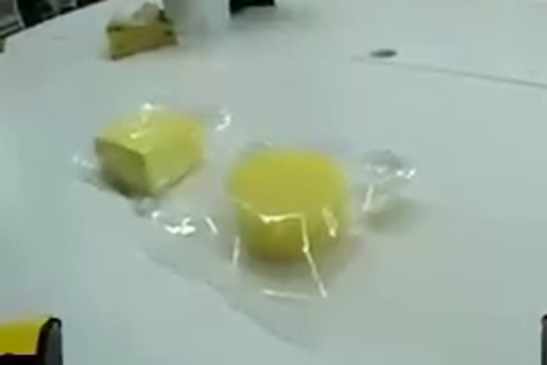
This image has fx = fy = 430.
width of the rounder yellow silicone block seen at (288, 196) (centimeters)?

It's about 6.9 centimeters across.

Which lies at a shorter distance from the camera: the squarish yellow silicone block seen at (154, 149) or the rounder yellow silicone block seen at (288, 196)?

The rounder yellow silicone block is closest.

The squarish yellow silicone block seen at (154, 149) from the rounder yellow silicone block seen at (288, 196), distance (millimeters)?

Close to 137 millimeters.

